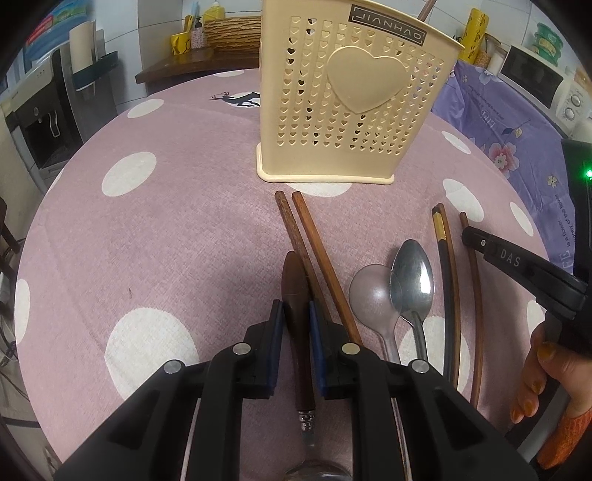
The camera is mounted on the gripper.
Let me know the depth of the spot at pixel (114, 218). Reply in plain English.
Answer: Seen from the camera, the spot at pixel (114, 218) lies at a depth of 148mm.
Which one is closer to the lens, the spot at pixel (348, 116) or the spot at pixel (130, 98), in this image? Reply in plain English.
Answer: Looking at the spot at pixel (348, 116) and the spot at pixel (130, 98), what sits nearer the lens is the spot at pixel (348, 116).
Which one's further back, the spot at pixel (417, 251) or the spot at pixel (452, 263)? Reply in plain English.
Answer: Comparing the spot at pixel (452, 263) and the spot at pixel (417, 251), the more distant object is the spot at pixel (452, 263).
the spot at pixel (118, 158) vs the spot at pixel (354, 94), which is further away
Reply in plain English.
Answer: Measured from the camera, the farther of the spot at pixel (118, 158) and the spot at pixel (354, 94) is the spot at pixel (118, 158).
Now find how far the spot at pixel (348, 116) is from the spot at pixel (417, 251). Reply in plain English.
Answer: The Euclidean distance from the spot at pixel (417, 251) to the spot at pixel (348, 116) measures 105mm.
